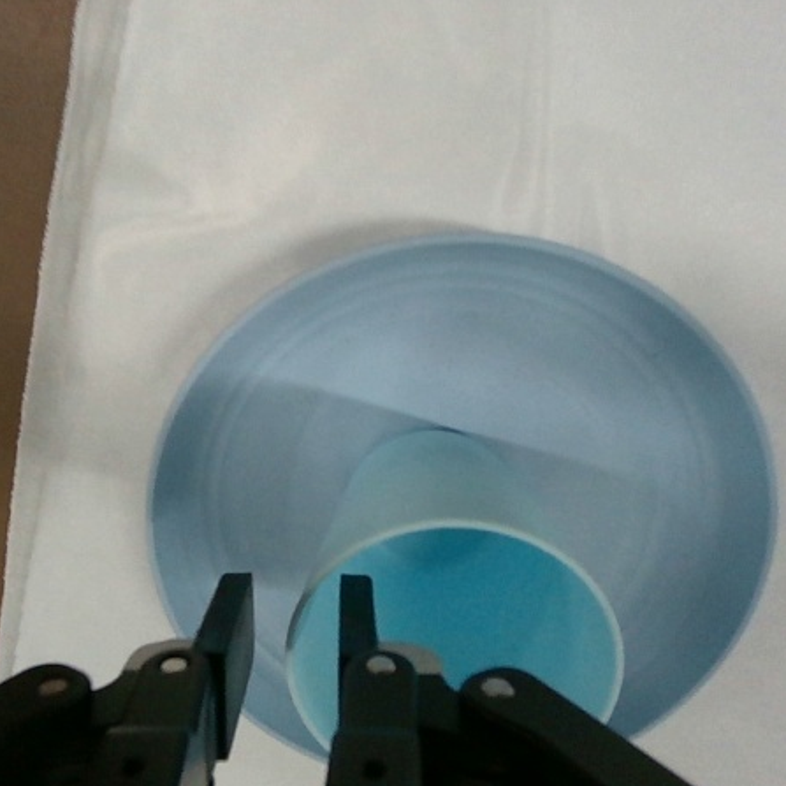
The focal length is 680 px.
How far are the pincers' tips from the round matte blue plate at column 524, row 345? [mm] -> 114 mm
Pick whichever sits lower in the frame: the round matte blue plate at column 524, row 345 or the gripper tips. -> the gripper tips
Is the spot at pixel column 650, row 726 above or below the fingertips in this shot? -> below
